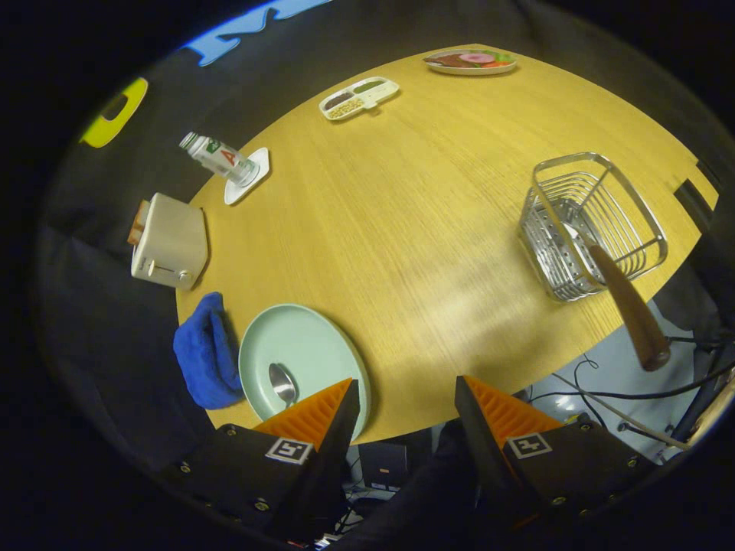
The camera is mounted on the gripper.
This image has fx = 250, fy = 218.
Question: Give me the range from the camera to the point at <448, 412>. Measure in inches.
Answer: approx. 7.3 in

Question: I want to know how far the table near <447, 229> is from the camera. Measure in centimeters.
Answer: approx. 23.6 cm

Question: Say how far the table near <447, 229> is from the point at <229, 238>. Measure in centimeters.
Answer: approx. 39.4 cm

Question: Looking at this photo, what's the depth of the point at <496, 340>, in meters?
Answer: approx. 0.186 m

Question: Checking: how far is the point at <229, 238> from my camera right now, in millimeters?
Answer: approx. 424 mm

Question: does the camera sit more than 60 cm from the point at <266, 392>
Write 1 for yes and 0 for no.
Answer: 0

